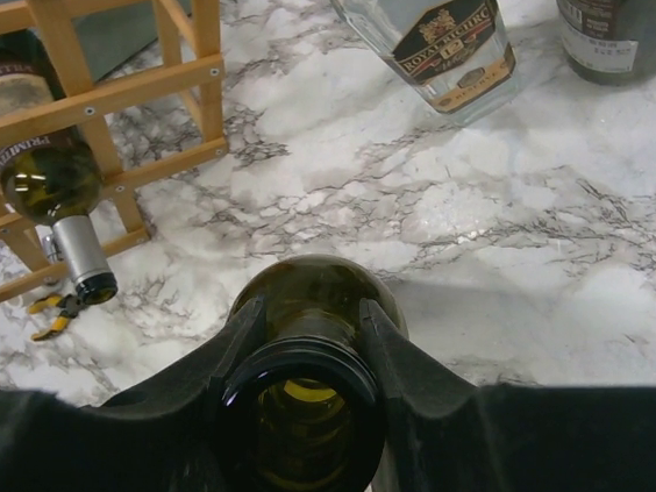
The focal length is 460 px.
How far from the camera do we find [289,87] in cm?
45.5

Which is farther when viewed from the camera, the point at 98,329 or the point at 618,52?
the point at 98,329

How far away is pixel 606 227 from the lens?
312mm

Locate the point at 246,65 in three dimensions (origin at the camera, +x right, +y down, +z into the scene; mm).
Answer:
(-87, -191, 484)

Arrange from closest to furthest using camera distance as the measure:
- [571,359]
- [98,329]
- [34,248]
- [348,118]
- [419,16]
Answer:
[419,16]
[571,359]
[348,118]
[34,248]
[98,329]

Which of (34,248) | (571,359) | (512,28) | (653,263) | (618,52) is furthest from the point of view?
(34,248)

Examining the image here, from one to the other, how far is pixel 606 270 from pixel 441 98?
16.5 centimetres

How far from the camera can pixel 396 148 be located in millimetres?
395

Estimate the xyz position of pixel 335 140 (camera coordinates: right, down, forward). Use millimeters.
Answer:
(7, -98, 425)

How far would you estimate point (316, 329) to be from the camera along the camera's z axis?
0.11 metres

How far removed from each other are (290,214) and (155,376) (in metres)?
0.36

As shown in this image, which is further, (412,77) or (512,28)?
(512,28)

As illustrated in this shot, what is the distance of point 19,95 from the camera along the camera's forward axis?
380 millimetres

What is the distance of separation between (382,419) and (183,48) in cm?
54.2

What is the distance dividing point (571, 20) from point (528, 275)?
0.564 feet

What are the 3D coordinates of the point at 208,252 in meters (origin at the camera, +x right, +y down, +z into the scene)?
(-0.130, 0.008, 0.499)

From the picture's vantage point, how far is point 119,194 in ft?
1.52

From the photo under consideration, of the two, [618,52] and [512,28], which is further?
[512,28]

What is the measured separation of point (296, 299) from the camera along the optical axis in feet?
0.50

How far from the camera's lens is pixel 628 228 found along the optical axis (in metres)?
0.31

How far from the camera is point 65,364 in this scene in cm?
62.5

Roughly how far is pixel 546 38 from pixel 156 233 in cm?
44.3

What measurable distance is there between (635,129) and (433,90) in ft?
0.48
